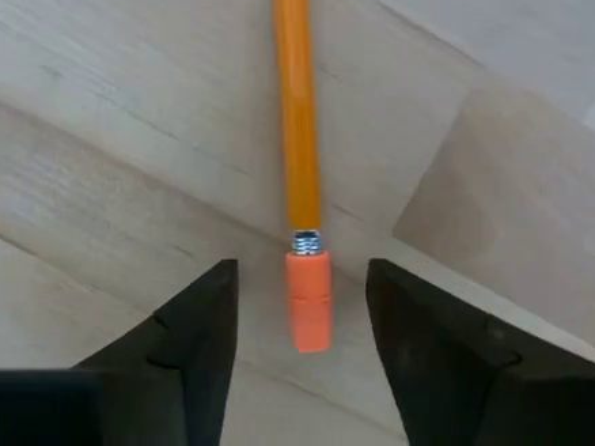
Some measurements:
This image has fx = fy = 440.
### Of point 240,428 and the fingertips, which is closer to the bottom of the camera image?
Point 240,428.

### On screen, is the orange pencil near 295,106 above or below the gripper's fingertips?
Above.

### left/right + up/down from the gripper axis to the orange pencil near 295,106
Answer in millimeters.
Left: 2 mm, up: 42 mm.

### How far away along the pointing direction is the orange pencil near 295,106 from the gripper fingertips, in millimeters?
Approx. 10 mm.

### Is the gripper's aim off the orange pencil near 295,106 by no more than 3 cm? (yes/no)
No.

